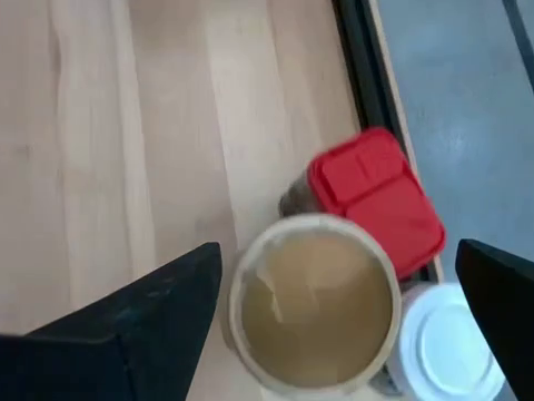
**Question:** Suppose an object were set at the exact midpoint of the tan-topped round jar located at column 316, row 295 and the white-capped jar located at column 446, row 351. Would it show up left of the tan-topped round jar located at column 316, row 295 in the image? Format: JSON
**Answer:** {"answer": "no"}

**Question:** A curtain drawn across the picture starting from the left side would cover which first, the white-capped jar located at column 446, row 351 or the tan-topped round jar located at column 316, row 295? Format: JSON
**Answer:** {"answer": "the tan-topped round jar"}

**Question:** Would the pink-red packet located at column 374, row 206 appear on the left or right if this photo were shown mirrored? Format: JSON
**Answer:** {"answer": "left"}

